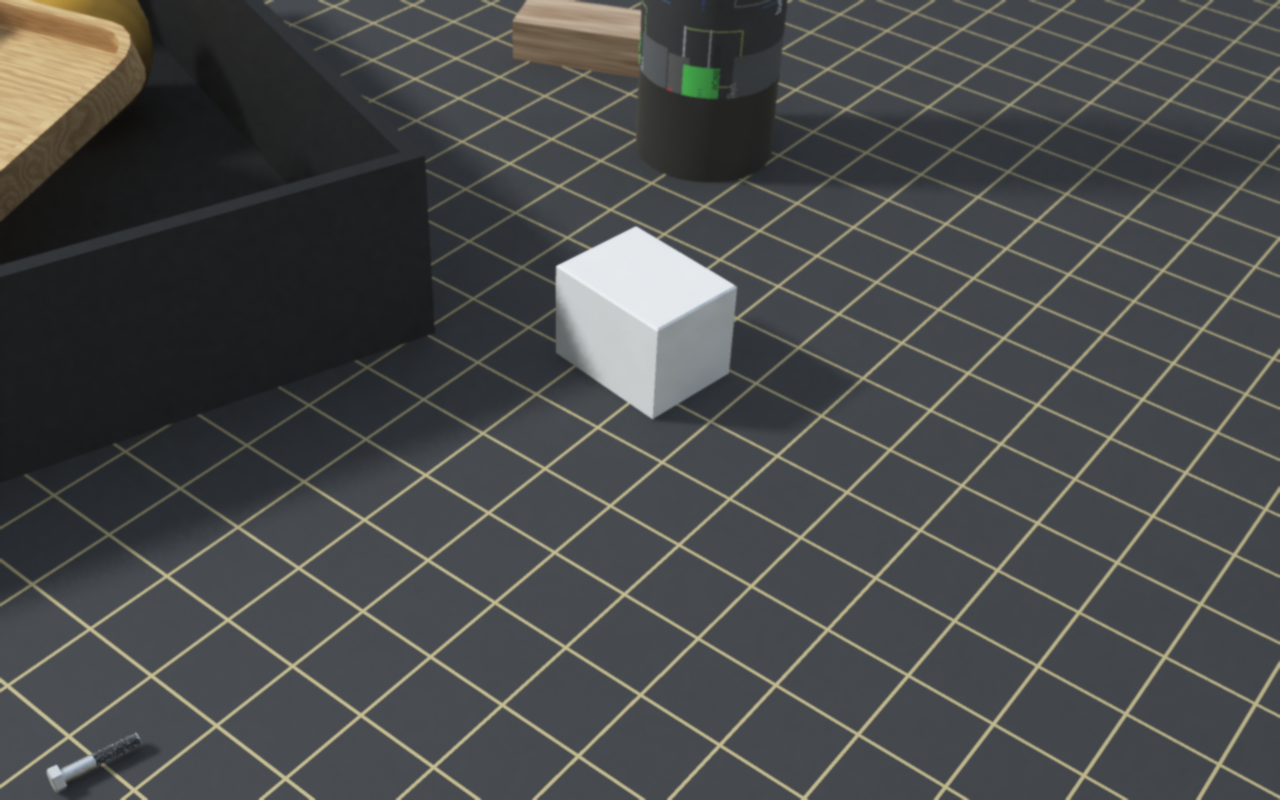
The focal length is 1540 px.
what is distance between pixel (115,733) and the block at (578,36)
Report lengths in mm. 415 millimeters
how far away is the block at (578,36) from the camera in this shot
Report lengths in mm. 723 millimeters
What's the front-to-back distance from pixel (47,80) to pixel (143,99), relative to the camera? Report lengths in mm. 111 millimeters
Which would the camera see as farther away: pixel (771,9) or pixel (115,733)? pixel (771,9)
